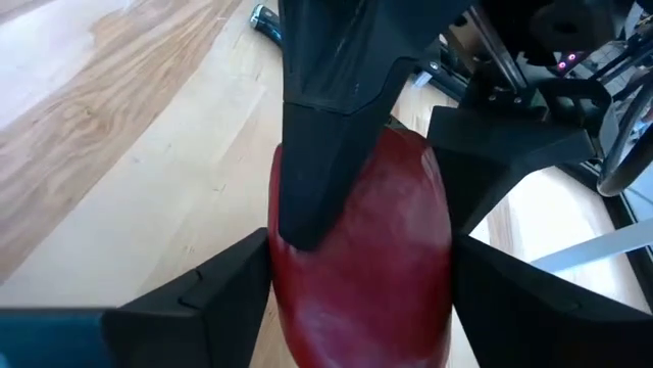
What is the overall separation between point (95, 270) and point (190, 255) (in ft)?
0.125

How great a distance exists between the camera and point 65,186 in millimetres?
151

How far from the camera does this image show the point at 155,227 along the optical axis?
15.9 cm

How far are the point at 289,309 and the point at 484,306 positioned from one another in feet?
0.163

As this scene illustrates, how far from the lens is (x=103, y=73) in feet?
0.628

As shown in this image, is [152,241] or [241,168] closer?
[152,241]

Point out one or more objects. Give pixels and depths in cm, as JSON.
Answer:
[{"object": "fruit", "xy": [363, 245], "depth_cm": 8.4}]

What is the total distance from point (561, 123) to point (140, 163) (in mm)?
190

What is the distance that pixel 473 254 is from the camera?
8.6cm

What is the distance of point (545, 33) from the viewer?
0.344ft

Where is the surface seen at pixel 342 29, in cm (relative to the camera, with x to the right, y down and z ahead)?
(0.3, -3.5, 7.3)

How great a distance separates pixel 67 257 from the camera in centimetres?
13.7

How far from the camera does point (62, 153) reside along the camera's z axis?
0.158 metres

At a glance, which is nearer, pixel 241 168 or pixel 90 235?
pixel 90 235

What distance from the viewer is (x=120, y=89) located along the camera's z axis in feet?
0.627

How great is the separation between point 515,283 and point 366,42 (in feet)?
0.192

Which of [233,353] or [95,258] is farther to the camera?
[95,258]

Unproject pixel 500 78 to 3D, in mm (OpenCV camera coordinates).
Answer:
(67, -42, 128)
